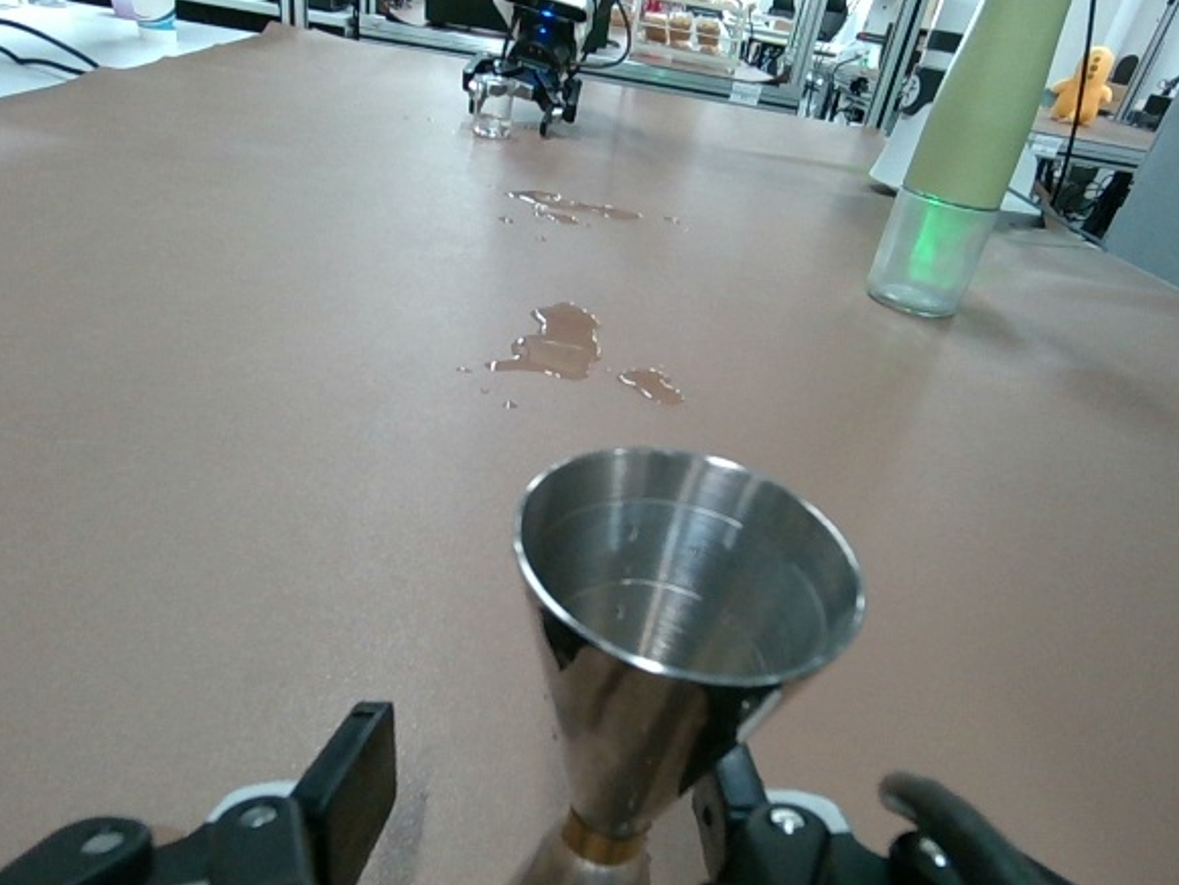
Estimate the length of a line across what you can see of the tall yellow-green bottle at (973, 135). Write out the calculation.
True size ≈ 6.8 cm
Edge pixels: (927, 118), (1020, 154)
Size in the image = sqrt((1020 - 927)^2 + (154 - 118)^2) = 100 px
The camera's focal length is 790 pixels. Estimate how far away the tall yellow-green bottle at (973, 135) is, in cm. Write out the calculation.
Depth = focal length * true size / size in the image = 790 * 6.8 / 100 = 53.7 cm
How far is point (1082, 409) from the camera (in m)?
0.487
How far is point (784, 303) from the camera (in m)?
0.571
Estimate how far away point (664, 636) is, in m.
0.128
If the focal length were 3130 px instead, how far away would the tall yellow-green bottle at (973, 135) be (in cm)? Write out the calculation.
Depth = focal length * true size / size in the image = 3130 * 6.8 / 100 = 212.8 cm
